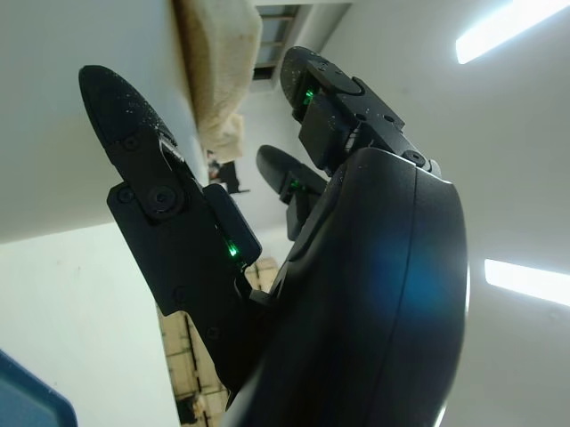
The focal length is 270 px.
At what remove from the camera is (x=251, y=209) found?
4123 millimetres

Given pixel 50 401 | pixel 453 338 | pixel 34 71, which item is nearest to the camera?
pixel 453 338

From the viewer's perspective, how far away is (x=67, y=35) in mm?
95

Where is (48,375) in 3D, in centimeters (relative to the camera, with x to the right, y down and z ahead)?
(-19.6, 14.2, 22.3)

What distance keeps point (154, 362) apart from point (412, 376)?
0.549 m

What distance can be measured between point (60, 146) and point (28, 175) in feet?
0.069

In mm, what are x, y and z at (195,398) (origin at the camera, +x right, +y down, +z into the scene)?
(-837, 1926, 2720)

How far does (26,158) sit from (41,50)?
4.6cm

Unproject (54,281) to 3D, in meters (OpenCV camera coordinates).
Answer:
(-0.221, 0.071, 0.263)

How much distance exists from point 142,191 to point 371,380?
2.65 inches

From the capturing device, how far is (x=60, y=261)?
0.280 meters

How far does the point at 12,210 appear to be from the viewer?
0.411ft

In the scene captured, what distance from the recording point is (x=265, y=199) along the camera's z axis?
416.1 centimetres

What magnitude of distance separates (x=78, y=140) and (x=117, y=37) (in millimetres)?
46

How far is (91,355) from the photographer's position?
29.4cm

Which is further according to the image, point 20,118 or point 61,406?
point 61,406

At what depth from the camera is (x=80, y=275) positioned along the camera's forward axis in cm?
31.1

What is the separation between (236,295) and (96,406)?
341 mm

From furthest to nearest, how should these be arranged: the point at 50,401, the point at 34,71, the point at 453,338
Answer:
1. the point at 50,401
2. the point at 34,71
3. the point at 453,338

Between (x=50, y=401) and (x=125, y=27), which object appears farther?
(x=50, y=401)

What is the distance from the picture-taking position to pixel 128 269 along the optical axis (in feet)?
1.483

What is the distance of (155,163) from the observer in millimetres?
72
